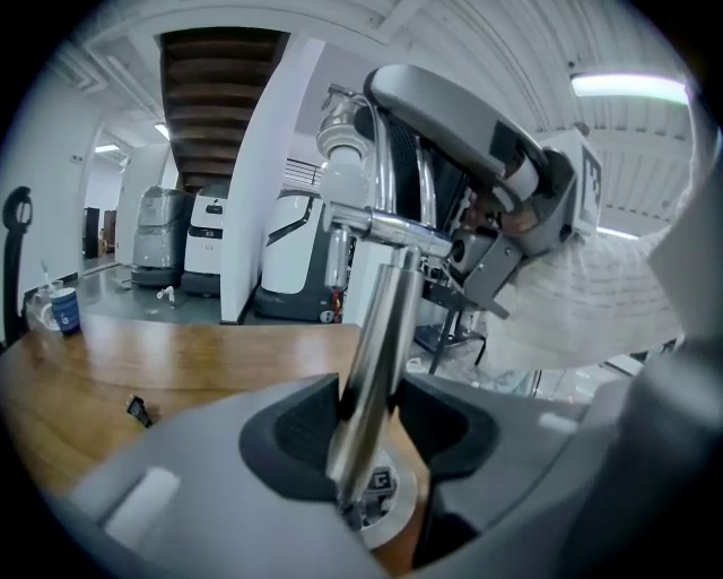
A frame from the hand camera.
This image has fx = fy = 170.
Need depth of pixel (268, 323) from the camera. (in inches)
46.0
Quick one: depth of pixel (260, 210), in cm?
132.6
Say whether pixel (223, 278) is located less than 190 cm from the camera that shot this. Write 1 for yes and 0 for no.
1
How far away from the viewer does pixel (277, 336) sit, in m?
0.369
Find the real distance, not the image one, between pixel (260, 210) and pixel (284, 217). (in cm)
46.0
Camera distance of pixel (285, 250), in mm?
1152
